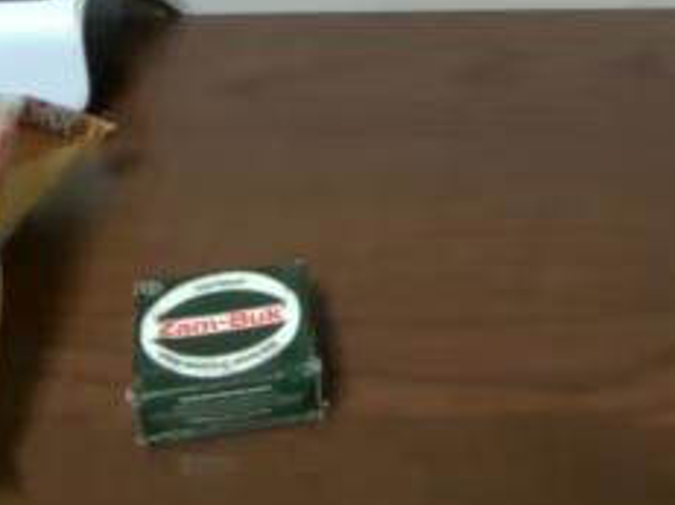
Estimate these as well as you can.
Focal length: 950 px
depth margin pixel (422,33) over pixel (387,118): 81 millimetres.
range to pixel (112,214): 440 millimetres.
Distance (pixel (284,24), pixel (39,380)): 314 millimetres.
pixel (463,45) distance from lens: 553 millimetres.
